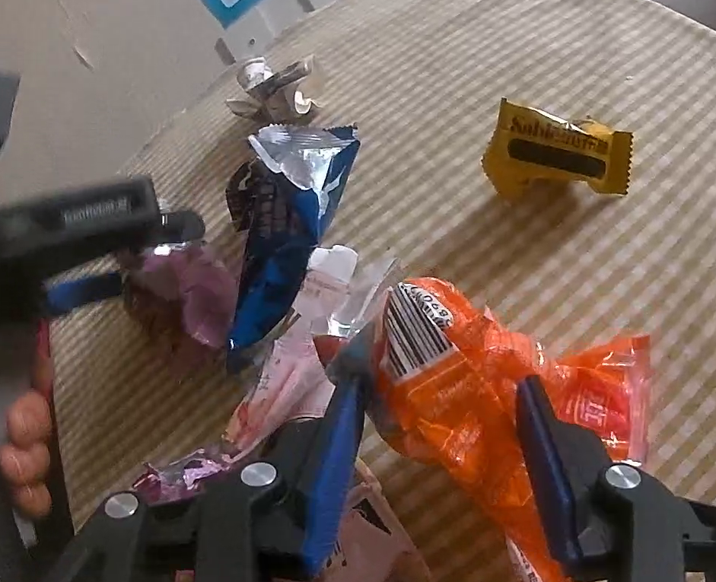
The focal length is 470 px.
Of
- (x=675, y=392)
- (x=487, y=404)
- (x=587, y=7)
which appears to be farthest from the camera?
(x=587, y=7)

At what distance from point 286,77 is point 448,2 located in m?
0.156

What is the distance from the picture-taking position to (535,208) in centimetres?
20.9

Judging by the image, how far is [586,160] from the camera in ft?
0.597

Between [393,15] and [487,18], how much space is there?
0.088 metres

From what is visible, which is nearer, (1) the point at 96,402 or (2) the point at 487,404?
(2) the point at 487,404

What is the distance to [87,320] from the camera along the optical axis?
32.7cm

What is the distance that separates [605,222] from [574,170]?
0.029 m

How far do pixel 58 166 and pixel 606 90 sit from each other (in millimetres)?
658

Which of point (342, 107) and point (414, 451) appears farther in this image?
point (342, 107)

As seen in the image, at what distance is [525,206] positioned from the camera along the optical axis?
21.2 cm

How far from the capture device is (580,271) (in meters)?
0.186

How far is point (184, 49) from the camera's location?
0.608 metres

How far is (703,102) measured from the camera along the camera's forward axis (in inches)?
7.53

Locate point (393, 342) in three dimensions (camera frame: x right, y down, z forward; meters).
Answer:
(0.009, 0.013, 0.121)

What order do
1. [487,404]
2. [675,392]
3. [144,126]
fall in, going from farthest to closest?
1. [144,126]
2. [675,392]
3. [487,404]

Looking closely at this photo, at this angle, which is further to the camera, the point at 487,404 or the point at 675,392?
the point at 675,392

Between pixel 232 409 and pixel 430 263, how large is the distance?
125 mm

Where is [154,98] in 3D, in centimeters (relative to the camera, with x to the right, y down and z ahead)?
(-31.5, -27.9, 61.3)

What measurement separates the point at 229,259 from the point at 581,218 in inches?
7.95

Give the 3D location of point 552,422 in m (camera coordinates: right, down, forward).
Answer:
(0.041, 0.029, 0.091)

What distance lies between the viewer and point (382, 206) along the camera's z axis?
0.814ft

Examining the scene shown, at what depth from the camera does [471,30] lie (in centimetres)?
29.3
